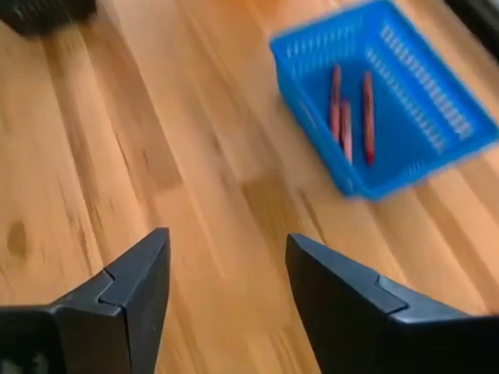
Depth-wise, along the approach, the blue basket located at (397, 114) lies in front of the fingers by 8.3 in.
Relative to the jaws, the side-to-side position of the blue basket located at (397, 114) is 6.4 in right.
